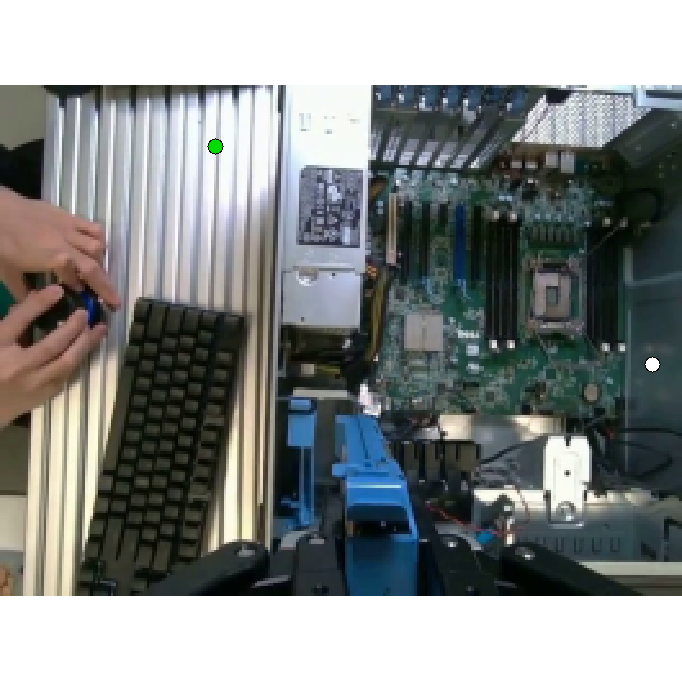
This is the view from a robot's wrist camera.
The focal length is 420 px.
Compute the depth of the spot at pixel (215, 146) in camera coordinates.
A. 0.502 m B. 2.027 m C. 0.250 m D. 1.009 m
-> A. 0.502 m
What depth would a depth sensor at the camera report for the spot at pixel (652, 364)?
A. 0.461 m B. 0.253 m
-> A. 0.461 m
